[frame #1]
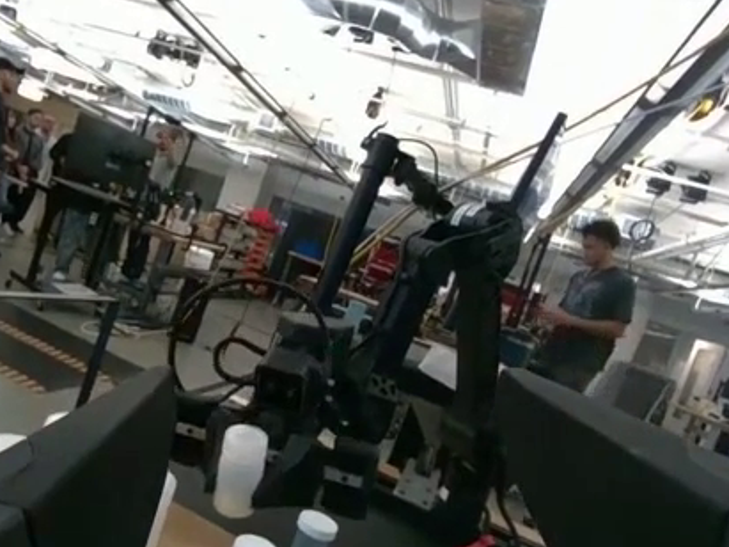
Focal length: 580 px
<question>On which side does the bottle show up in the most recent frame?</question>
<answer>left</answer>
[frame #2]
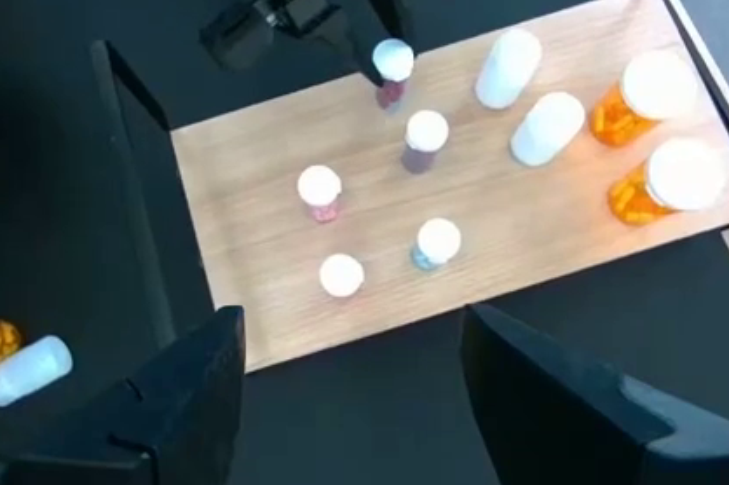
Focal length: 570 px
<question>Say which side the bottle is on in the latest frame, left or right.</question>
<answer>right</answer>
